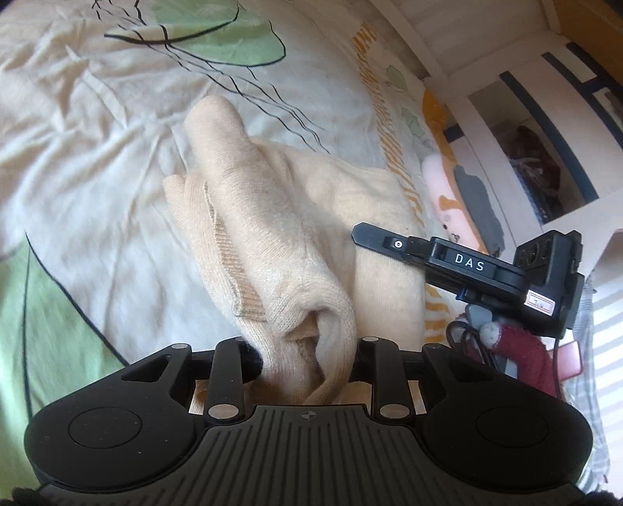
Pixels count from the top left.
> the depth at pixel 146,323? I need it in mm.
120 mm
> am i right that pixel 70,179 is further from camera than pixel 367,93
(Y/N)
N
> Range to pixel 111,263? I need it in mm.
116 mm
